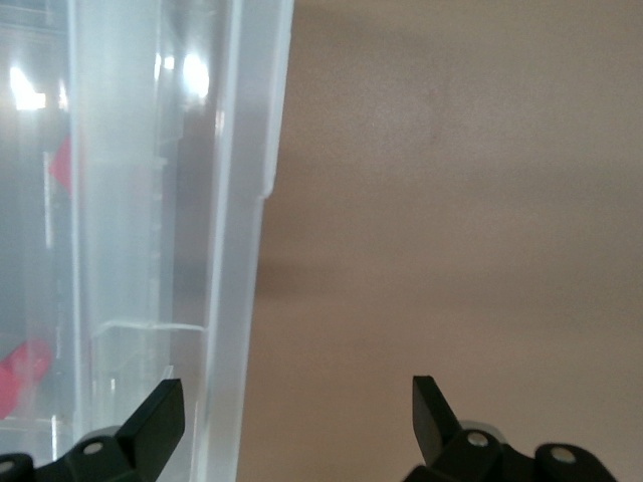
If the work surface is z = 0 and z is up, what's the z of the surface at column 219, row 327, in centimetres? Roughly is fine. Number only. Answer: 13
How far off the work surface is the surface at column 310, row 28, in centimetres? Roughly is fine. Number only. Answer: 0
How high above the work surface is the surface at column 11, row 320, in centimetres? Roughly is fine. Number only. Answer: 2
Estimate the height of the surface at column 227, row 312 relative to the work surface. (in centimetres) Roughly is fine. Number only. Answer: 13
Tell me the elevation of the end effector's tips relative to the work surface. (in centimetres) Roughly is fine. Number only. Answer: 16
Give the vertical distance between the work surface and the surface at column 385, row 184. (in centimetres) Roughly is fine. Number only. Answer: 0
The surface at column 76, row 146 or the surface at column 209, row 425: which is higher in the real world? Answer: surface at column 209, row 425
